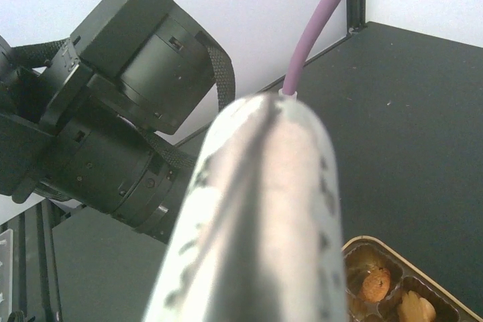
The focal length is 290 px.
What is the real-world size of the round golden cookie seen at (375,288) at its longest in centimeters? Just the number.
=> 3.0
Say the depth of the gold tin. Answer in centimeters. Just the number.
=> 25.2
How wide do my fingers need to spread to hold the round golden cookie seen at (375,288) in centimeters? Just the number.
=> 2.0
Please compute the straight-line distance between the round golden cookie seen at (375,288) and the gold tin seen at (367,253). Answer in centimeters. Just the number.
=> 2.9
